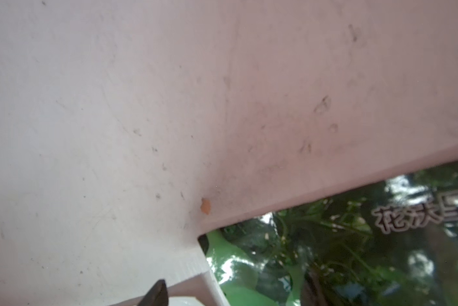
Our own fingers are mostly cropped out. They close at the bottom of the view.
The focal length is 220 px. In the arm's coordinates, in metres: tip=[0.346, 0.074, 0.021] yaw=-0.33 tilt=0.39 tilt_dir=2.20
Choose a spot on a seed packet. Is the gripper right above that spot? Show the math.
Seed packet: pixel (429, 251)
Going straight down, the gripper lands at: (246, 271)
Error right in the image: about 0.068 m
Error up in the image: about 0.026 m
Image right, in the arm's axes = (cos(yaw), sin(yaw)) = (cos(-0.33), sin(-0.33)) = (0.946, -0.324)
Image up, in the arm's axes = (-sin(yaw), cos(yaw)) = (0.324, 0.946)
Move = error right * image right + error up * image up = 0.068 * (0.946, -0.324) + 0.026 * (0.324, 0.946) = (0.073, 0.003) m
New position = tip + move = (0.346, 0.074) + (0.073, 0.003) = (0.419, 0.077) m
Length of the move = sqrt(0.073^2 + 0.003^2) = 0.073 m
Lined up (within 0.02 m)? 0.073 >= 0.02, so no
